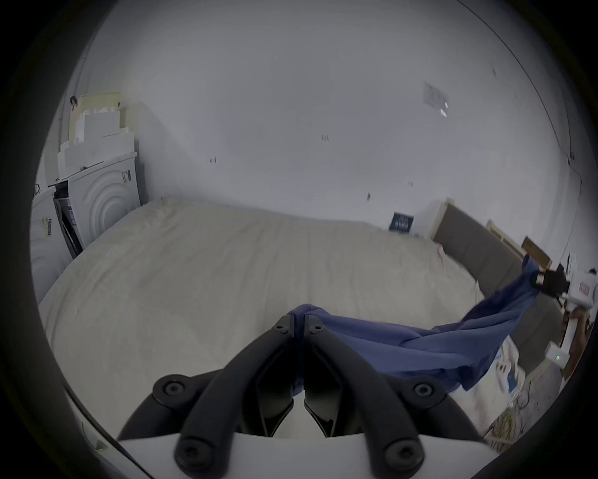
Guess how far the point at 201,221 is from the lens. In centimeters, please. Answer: 76.7 centimeters
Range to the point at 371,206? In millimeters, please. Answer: 1050 millimeters
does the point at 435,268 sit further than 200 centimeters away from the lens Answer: No
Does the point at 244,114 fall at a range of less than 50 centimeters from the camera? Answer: No
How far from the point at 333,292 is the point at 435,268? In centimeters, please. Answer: 61.7 centimeters
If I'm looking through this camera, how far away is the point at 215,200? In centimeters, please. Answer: 103.9 centimeters
